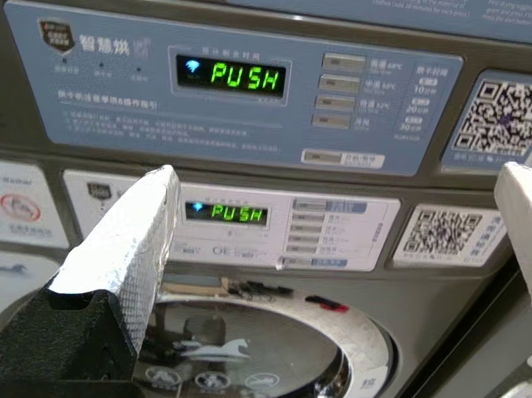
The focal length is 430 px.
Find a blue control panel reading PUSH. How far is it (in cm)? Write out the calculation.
Location: (156, 86)
Edge pixels: (26, 70), (437, 122)
Apparent size = sqrt((437 - 26)**2 + (122 - 70)**2) = 414 px
Physical size ~ 27.9 cm
Distance from the camera = focal length * physical size / apparent size = 430 * 27.9 / 414 = 29.0 cm
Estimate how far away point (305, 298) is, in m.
0.494
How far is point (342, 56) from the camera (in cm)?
27.1
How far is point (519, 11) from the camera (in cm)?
25.8
